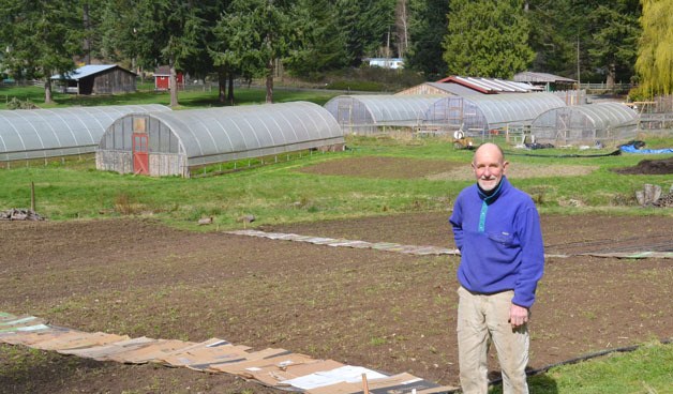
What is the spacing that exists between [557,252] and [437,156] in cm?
2249

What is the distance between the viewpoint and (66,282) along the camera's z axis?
15.7 m

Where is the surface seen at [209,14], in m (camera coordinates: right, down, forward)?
(-10.90, -15.68, 71.94)

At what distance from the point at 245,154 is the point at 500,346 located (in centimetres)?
3356

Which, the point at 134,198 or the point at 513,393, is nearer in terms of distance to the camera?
the point at 513,393

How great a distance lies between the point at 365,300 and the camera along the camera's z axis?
12.8 meters

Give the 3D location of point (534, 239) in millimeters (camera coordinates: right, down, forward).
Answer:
(1618, 346, 6859)

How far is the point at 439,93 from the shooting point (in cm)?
6462

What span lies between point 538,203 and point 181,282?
50.9ft

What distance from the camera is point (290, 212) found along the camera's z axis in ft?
85.6

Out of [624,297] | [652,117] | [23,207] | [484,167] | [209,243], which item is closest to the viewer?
[484,167]

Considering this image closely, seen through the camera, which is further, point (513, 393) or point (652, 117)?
point (652, 117)

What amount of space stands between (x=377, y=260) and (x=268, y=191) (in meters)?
13.9

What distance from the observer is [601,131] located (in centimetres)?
4756

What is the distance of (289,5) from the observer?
71.9 metres

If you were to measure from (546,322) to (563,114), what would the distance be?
124 ft

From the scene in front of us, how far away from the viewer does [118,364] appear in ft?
31.6

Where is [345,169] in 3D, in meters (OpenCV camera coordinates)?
(0.40, -1.21, 36.97)

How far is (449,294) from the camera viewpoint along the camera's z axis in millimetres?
13016

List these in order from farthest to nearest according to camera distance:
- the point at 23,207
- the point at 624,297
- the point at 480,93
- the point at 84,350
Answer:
the point at 480,93 → the point at 23,207 → the point at 624,297 → the point at 84,350

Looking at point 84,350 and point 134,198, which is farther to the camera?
point 134,198

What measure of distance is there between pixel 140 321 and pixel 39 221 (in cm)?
1367

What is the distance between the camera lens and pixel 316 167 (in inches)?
1496
